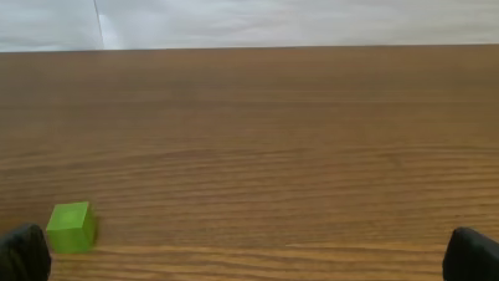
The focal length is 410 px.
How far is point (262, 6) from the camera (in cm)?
60.3
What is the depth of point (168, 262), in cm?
30.0
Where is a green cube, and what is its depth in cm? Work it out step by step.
Pixel: (71, 228)
Endpoints: (46, 227), (96, 227)
Size in pixels = 96 - 46 = 50 px
Real size ≈ 3.6 cm
Depth = focal length · real size / size in pixels = 410 · 3.6 / 50 = 29.5 cm
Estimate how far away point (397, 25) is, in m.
0.614
